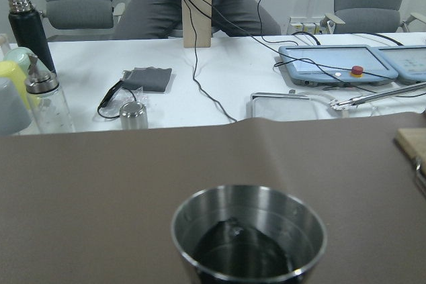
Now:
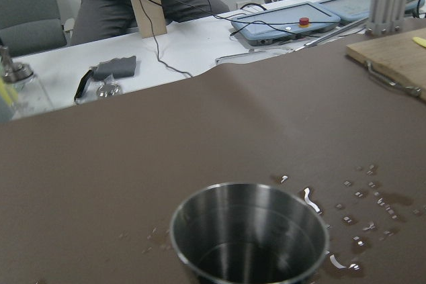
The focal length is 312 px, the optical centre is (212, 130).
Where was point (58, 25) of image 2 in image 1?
[108, 7]
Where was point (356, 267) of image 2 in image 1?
out of view
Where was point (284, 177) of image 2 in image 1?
out of view
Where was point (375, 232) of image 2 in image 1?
out of view
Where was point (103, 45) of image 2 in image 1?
[143, 47]
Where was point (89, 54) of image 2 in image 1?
[127, 54]
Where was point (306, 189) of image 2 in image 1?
out of view
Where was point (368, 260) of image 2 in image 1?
out of view
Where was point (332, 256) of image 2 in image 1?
out of view
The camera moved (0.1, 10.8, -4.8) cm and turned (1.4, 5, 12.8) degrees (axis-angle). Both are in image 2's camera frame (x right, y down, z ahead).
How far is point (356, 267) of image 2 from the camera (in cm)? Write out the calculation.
In image 1: out of view, so can't triangulate
Depth ≈ 25.8 cm
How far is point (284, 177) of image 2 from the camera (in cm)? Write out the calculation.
In image 1: out of view, so can't triangulate
Depth ≈ 34.9 cm
